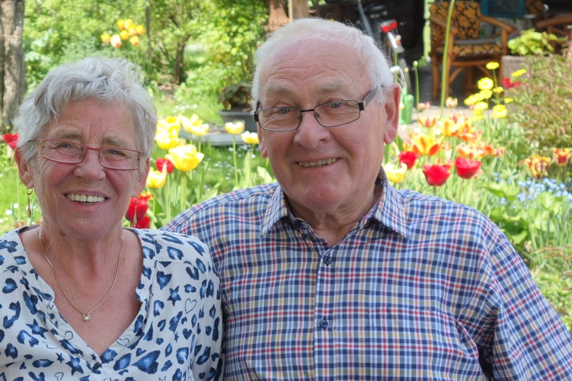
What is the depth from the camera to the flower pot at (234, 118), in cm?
653.5
